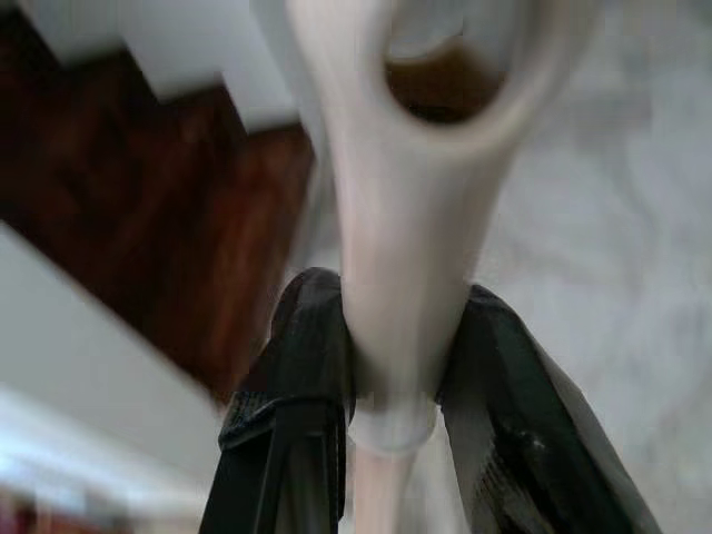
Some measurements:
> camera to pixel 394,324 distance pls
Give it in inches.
2.8 in
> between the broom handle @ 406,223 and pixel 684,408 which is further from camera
pixel 684,408
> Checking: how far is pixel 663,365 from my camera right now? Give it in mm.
834 mm
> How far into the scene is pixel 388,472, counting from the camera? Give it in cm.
11.6 cm
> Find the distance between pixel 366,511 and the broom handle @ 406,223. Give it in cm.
10.5 cm
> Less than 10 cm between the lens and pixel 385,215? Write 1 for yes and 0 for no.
1
